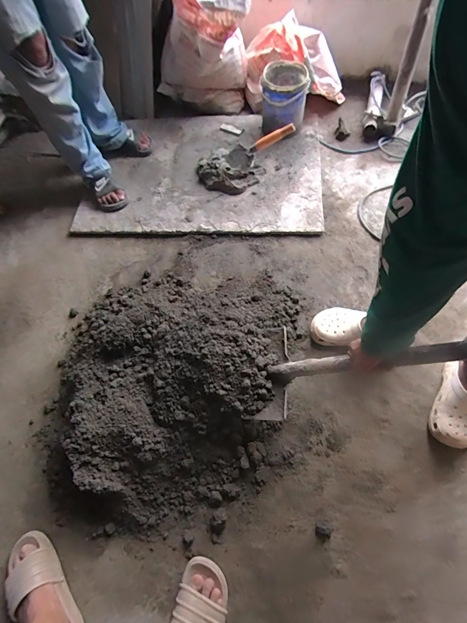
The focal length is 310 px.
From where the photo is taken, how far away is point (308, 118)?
1278 millimetres

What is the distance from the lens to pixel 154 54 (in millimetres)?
1365

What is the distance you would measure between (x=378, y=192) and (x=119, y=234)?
3.127 feet

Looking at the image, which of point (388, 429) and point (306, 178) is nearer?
point (388, 429)

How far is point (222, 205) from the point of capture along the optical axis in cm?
114.6

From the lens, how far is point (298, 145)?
1253 millimetres

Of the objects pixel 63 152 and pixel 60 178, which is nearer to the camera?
pixel 63 152

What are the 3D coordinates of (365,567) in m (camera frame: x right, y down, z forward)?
(0.284, 0.550, 0.673)

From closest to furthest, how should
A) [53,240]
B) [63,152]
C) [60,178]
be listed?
1. [63,152]
2. [53,240]
3. [60,178]

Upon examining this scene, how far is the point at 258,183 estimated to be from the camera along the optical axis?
1176mm

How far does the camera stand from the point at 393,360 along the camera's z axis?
585mm

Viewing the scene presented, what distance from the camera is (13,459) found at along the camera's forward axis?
0.823 metres

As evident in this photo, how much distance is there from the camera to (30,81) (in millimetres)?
850

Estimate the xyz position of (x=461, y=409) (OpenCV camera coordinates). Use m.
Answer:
(0.549, 0.237, 0.754)

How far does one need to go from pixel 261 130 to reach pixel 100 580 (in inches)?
59.75

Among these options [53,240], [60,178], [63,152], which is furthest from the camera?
[60,178]

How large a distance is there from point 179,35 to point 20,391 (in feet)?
4.393

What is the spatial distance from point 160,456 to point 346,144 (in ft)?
4.273

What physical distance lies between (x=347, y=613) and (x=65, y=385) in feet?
2.804

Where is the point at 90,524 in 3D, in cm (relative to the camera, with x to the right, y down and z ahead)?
(-33.2, 49.3, 72.8)

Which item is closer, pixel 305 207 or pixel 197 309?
pixel 197 309

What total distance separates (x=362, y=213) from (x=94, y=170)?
3.201 feet

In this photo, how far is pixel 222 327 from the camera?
2.679 feet
